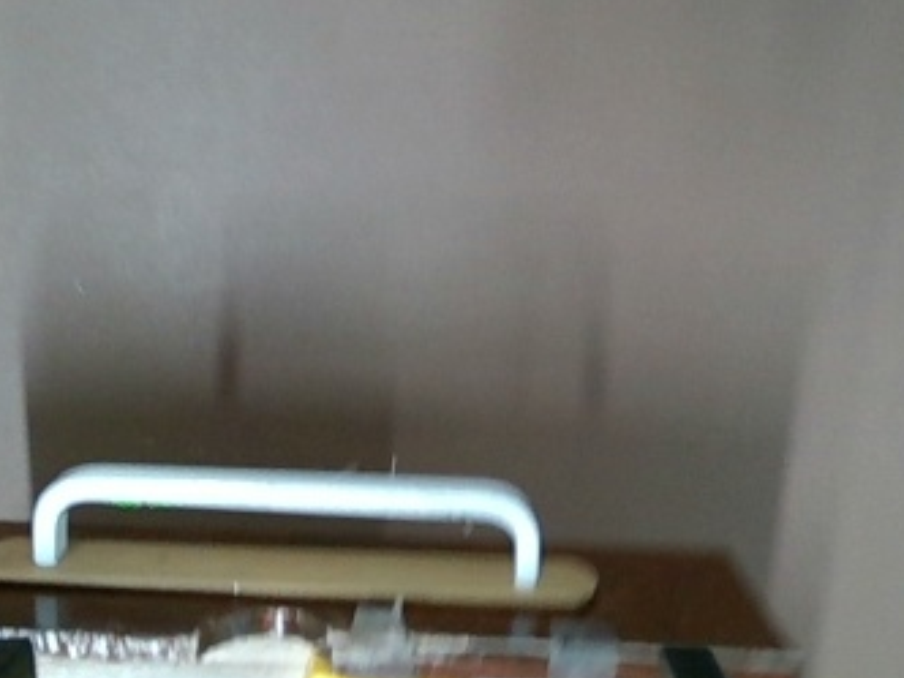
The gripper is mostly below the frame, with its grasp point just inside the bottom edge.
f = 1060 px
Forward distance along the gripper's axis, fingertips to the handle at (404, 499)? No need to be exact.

0.19 m more.

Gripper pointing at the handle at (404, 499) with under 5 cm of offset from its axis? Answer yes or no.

yes

